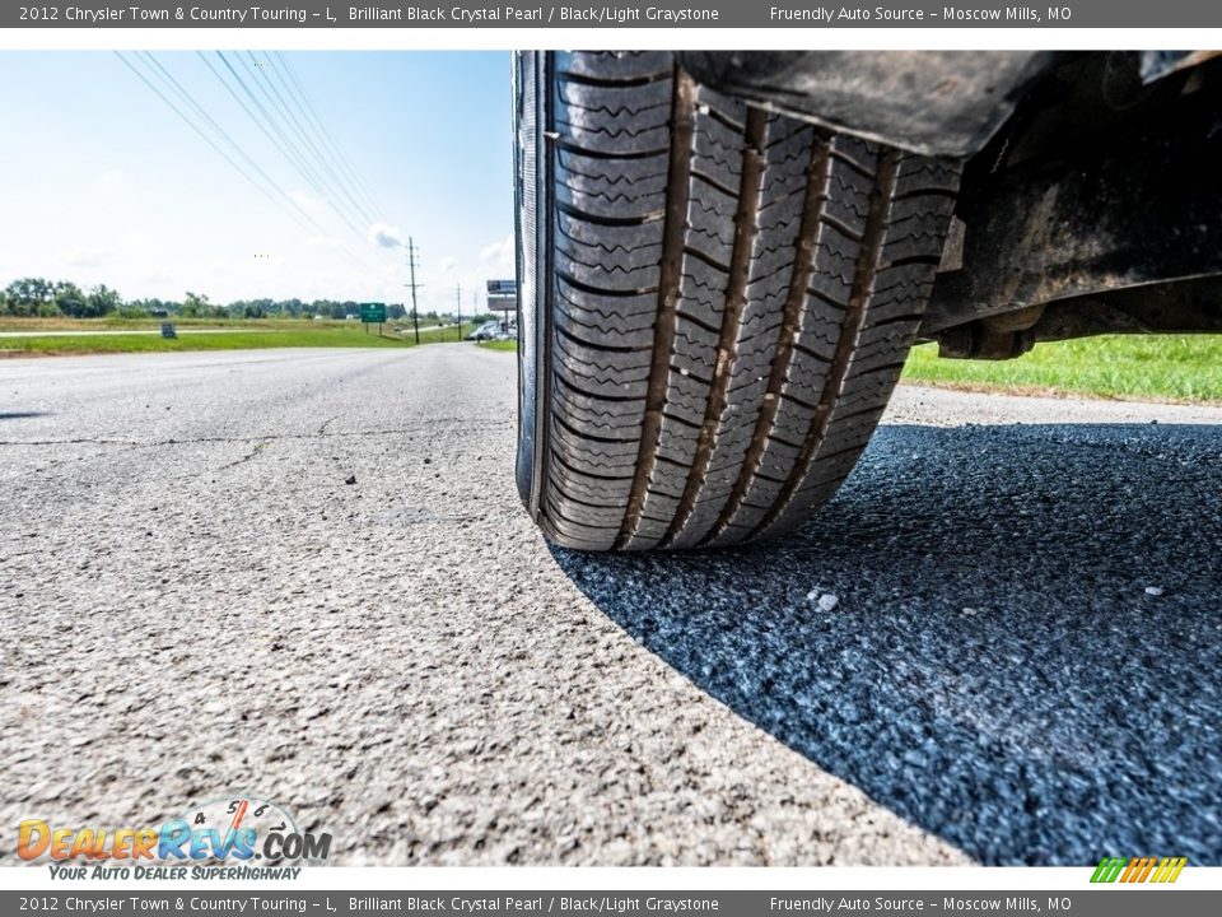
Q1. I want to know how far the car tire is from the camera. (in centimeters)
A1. 43.9cm

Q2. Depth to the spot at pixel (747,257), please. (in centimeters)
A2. 42.9cm

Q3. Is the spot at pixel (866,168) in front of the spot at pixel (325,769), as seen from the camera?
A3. No

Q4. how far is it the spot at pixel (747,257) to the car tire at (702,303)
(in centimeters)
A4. 3.6cm

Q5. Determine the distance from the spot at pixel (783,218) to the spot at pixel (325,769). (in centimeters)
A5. 36.9cm

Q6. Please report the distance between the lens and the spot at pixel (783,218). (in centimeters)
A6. 41.8cm

